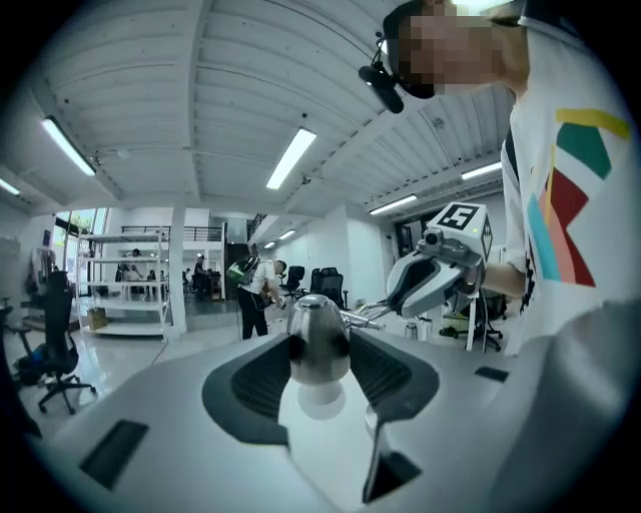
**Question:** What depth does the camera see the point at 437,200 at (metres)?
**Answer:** 3.74 metres.

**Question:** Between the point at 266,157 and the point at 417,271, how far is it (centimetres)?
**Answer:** 258 centimetres.

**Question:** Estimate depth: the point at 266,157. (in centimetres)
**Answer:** 204 centimetres.

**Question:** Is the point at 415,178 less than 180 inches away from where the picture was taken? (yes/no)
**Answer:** Yes.

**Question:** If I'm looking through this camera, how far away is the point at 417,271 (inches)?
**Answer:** 9 inches.

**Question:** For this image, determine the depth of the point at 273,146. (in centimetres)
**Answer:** 184 centimetres.

